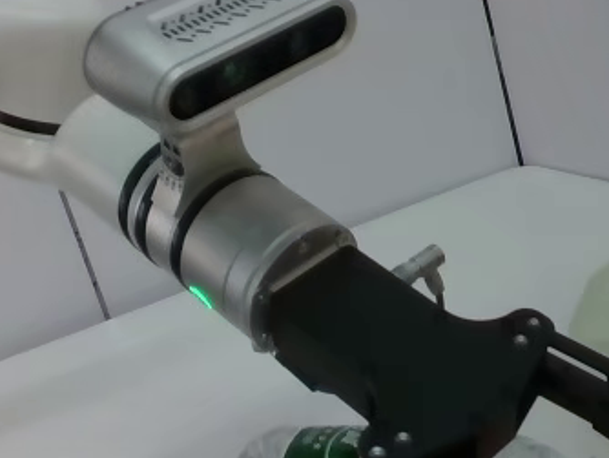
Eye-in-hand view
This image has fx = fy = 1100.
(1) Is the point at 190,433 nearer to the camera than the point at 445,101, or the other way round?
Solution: point at 190,433
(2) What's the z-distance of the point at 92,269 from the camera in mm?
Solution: 935
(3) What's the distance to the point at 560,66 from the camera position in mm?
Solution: 914
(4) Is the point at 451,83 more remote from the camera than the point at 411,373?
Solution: yes
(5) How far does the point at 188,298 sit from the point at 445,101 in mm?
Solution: 293
